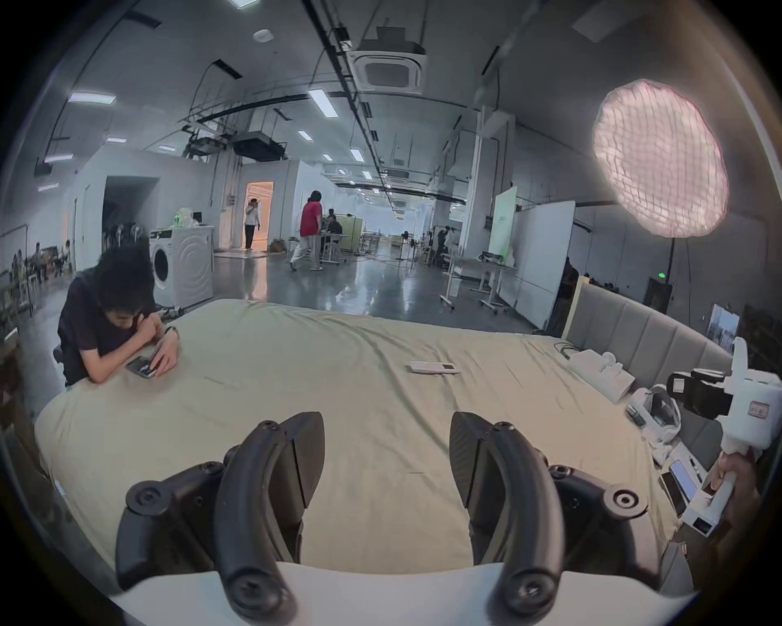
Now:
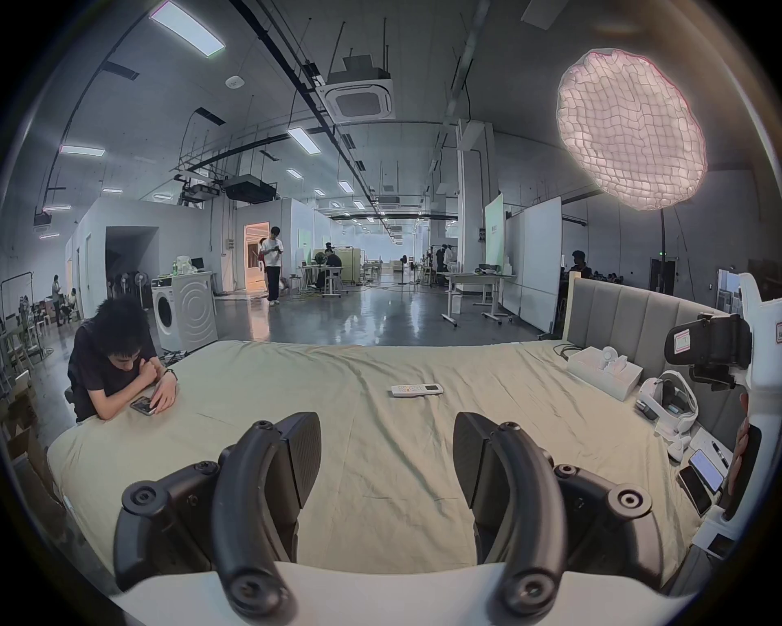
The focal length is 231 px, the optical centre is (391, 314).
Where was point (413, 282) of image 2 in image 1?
[411, 259]
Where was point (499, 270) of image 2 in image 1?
[502, 261]
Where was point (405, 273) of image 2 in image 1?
[403, 249]
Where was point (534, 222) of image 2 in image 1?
[543, 220]
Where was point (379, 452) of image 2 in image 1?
[406, 427]
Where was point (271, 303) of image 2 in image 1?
[269, 264]
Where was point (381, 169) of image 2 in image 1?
[394, 142]
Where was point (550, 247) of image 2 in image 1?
[556, 247]
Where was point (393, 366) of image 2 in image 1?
[407, 341]
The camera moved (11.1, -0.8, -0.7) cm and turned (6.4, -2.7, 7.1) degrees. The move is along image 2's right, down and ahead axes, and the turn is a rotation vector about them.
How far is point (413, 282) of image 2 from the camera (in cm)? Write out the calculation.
Match in image 1: (411, 259)
Lens distortion: small
Corrected for the turn = (411, 259) rotated by (-6.4, 2.7, -7.1) degrees = (416, 283)
Shift in x = 416 − 413 = 3 px, too small to triangulate
Depth by eye ≈ 668.7 cm
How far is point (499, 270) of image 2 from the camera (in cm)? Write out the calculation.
Match in image 1: (502, 261)
Lens distortion: too large to triangulate
Depth by eye ≈ 362.2 cm
